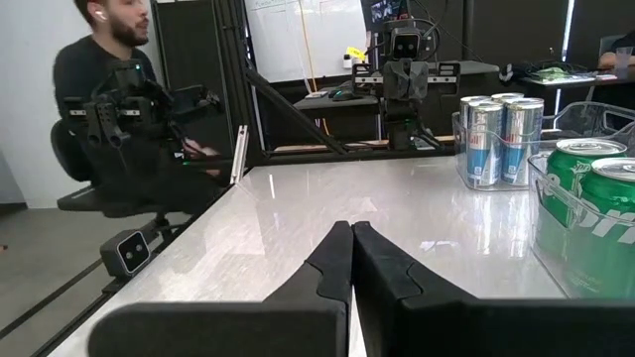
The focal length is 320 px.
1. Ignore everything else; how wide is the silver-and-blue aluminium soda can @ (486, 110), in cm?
5.0cm.
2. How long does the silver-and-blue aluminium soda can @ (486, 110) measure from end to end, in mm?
144mm.
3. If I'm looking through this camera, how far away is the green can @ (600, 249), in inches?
10.4in.
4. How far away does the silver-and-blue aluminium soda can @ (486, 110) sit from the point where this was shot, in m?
0.529m.
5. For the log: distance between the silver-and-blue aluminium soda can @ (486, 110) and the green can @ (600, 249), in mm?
318mm.
